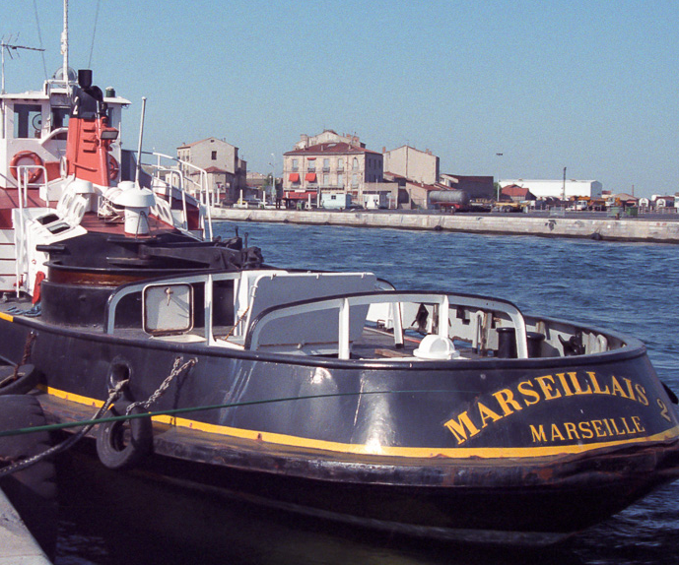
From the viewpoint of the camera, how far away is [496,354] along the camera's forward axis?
7.62m

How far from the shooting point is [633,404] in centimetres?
620

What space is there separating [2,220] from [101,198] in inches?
68.3

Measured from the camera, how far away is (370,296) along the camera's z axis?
6.46 metres

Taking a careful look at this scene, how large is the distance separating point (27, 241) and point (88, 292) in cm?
275

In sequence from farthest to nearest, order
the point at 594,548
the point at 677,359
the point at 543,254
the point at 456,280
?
the point at 543,254
the point at 456,280
the point at 677,359
the point at 594,548

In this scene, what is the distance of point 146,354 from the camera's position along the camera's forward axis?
269 inches

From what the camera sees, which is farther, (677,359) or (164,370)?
(677,359)

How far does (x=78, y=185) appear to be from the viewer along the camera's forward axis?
33.5 ft

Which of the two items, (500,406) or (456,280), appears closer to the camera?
(500,406)

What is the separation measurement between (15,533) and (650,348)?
42.5ft

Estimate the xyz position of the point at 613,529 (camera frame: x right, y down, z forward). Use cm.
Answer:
(229, 206, 742)

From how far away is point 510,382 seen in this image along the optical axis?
5.88m

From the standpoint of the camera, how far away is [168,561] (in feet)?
21.2

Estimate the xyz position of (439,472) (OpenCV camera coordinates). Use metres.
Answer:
(0.63, 1.21, 5.59)

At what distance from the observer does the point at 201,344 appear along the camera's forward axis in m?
7.36

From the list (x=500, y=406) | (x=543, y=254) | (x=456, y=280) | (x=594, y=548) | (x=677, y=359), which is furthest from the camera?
(x=543, y=254)

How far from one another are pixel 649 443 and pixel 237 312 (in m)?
3.64

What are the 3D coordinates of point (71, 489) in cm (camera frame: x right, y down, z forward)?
(-243, 188, 791)

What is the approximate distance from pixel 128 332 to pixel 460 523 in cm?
356

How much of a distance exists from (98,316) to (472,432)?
3.84 m

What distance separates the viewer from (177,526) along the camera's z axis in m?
6.96

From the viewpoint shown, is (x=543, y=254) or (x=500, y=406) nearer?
(x=500, y=406)
